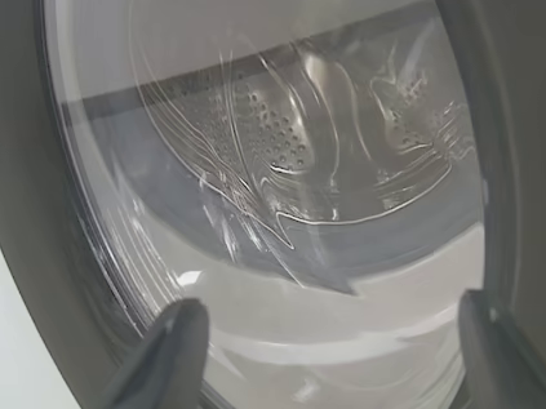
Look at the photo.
Q1. What's the z-distance of point 523,127 from the camera? Roughly is fine.
A1. 121 mm

Q2. distance from point 22,392 to point 545,191? Roughly is fine.
A2. 541 mm

Q3. Checking: how far is point 504,97 from my camera right now? Roughly is fine.
A3. 122 mm

Q4. checking depth order, point 22,392 or point 514,107 nearer the camera?
A4. Point 514,107

Q5. What's the as-the-crow-flies distance from point 504,97 to point 523,127? Roughly is fine.
A5. 7 mm

